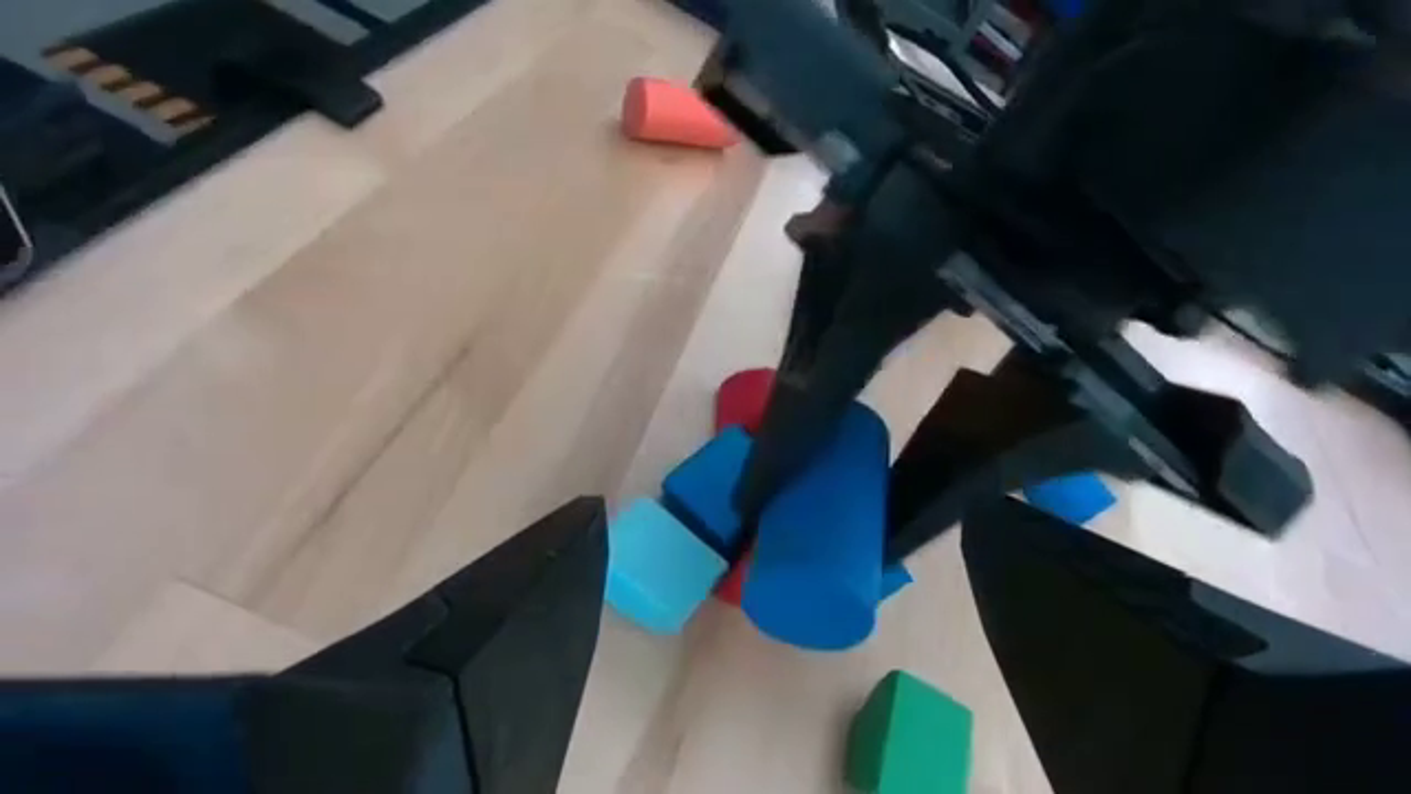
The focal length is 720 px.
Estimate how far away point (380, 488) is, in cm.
21.5
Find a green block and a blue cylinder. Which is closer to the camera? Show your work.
Green block: pixel (909, 735), depth ≈ 21.1 cm
Blue cylinder: pixel (816, 565), depth ≈ 15.5 cm
Depths: 15.5 < 21.1
Answer: blue cylinder
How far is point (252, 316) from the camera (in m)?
0.231
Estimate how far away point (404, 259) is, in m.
0.271
